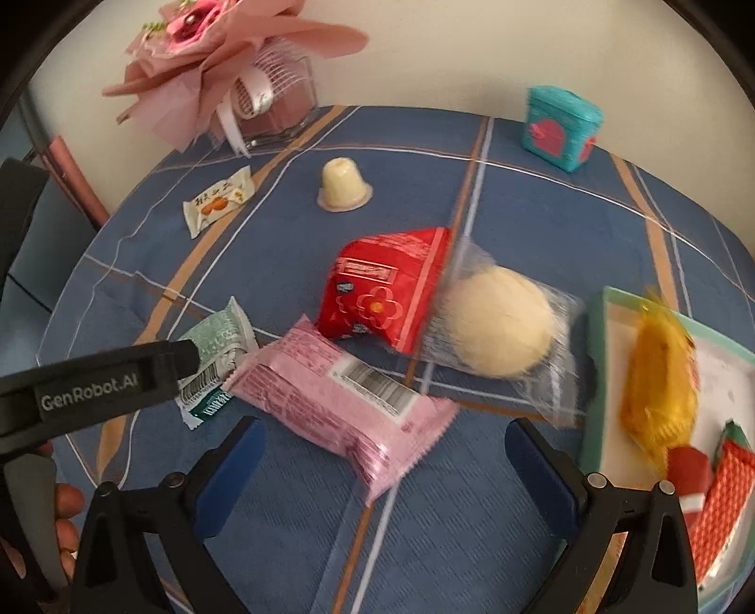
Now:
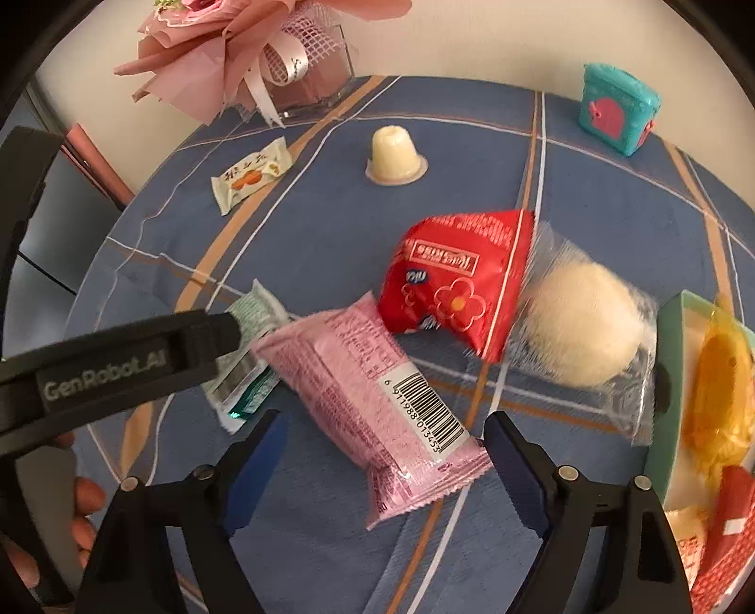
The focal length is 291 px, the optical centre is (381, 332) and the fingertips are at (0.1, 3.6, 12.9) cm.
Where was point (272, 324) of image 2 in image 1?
[238, 343]
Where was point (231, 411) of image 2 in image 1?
[192, 410]
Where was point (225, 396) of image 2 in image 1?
[187, 397]
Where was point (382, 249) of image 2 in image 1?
[327, 268]
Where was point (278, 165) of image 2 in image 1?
[242, 192]
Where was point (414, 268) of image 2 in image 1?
[344, 280]
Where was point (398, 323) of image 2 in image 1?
[335, 328]
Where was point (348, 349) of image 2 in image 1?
[296, 359]
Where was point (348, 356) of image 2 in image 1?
[299, 364]
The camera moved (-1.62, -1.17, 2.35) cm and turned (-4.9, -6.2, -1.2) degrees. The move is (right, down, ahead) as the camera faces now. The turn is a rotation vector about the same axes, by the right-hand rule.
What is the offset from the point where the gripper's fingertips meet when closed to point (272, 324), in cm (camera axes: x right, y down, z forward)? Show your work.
Match in image 1: (238, 343)
Lens distortion: small
Without the rotation = (238, 343) rotated by (4.9, 6.2, 1.2) degrees = (275, 316)
Shift in y = 316 − 324 = -8 px, too small to triangulate
Estimated depth ≈ 14.1 cm
Right of the camera ≈ -5.6 cm
Down from the camera ≈ -0.4 cm
Offset = (right, down, depth) − fingertips = (-5.6, -0.4, 14.1) − (0.1, 3.6, 12.9) = (-5.7, -4.0, 1.2) cm
If I closed now, would that point be between the fingertips? no
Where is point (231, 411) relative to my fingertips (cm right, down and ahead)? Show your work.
Match in image 1: (192, 410)
Lens distortion: too large to triangulate
Estimated depth ≈ 13.3 cm
Right of the camera ≈ -7.8 cm
Down from the camera ≈ 4.1 cm
Offset = (right, down, depth) − fingertips = (-7.8, 4.1, 13.3) − (0.1, 3.6, 12.9) = (-7.9, 0.5, 0.4) cm
If I closed now, would that point be between the fingertips? no
